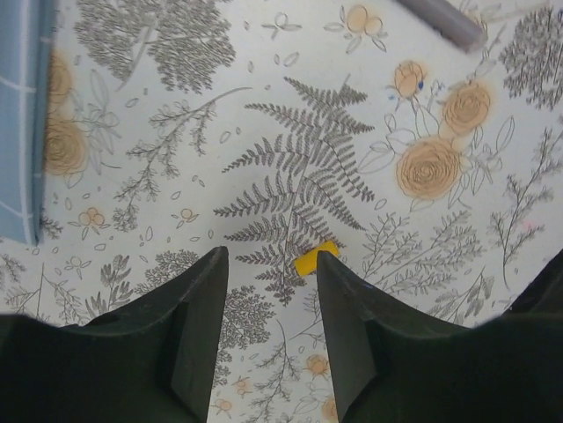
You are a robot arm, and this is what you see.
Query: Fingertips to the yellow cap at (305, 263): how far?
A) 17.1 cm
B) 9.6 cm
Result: B
